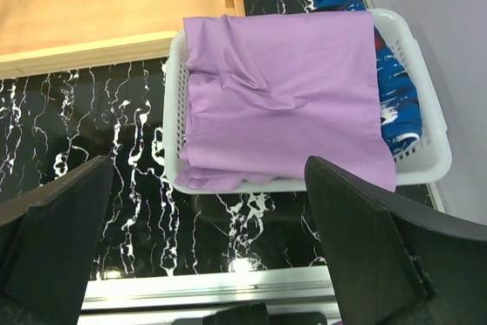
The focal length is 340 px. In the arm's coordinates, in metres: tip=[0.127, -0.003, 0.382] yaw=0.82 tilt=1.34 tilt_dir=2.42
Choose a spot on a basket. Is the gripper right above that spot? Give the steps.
Basket: at (426, 162)
Spot straight below the gripper: (244, 252)
Error right in the image ≈ 0.232 m
Error up in the image ≈ 0.090 m
Image right, in the arm's axes = (cos(yaw), sin(yaw)) = (cos(0.82), sin(0.82)) = (0.682, 0.731)
Image up, in the arm's axes = (-sin(yaw), cos(yaw)) = (-0.731, 0.682)
Move = error right * image right + error up * image up = 0.232 * (0.682, 0.731) + 0.090 * (-0.731, 0.682) = (0.092, 0.231) m
New position = tip + move = (0.127, -0.003) + (0.092, 0.231) = (0.219, 0.228) m
Distance to move = sqrt(0.092^2 + 0.231^2) = 0.249 m
Lined up (within 0.02 m)? 0.249 >= 0.02, so no
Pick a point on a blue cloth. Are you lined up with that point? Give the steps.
Blue cloth: at (401, 113)
Spot straight below the gripper: (244, 252)
Error right in the image ≈ 0.211 m
Error up in the image ≈ 0.152 m
Image right, in the arm's axes = (cos(yaw), sin(yaw)) = (cos(0.82), sin(0.82)) = (0.682, 0.731)
Image up, in the arm's axes = (-sin(yaw), cos(yaw)) = (-0.731, 0.682)
Move = error right * image right + error up * image up = 0.211 * (0.682, 0.731) + 0.152 * (-0.731, 0.682) = (0.033, 0.258) m
New position = tip + move = (0.127, -0.003) + (0.033, 0.258) = (0.160, 0.255) m
Distance to move = sqrt(0.033^2 + 0.258^2) = 0.260 m
Lined up (within 0.02 m)? 0.260 >= 0.02, so no
